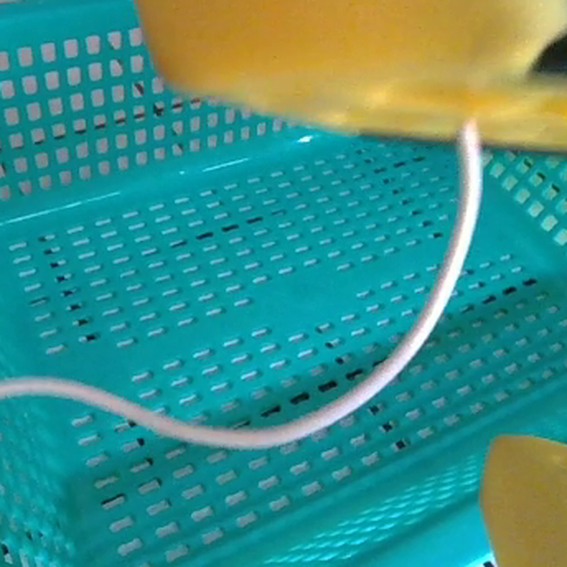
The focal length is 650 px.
How far must I translate sideways so my jaws align with the teal basket near (x=58, y=215)? [cm] Positive means left. -> 7.8
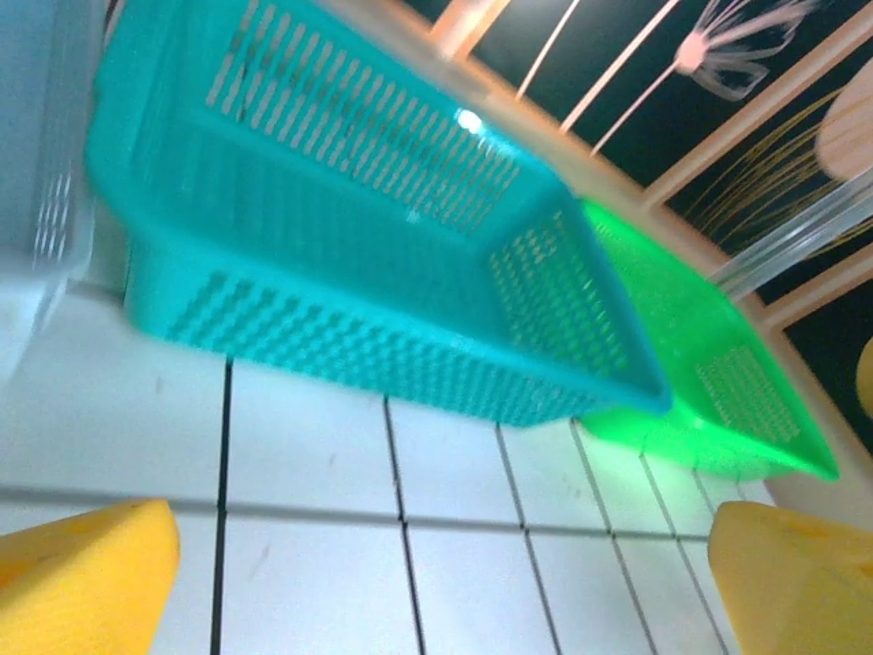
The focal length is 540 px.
How far must I translate sideways so my jaws align with the green basket near (x=726, y=442)? [cm] Count left as positive. -> -22.8
